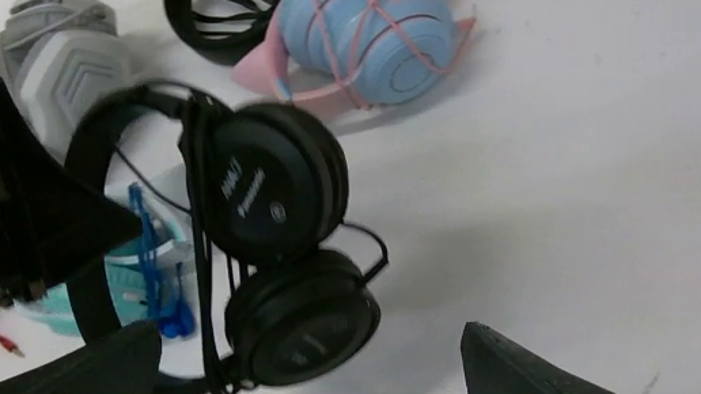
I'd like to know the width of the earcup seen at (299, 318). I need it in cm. about 6 cm
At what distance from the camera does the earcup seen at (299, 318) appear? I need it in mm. about 225 mm
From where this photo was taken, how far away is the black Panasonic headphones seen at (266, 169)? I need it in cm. about 22 cm
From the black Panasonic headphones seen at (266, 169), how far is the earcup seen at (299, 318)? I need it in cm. about 6 cm
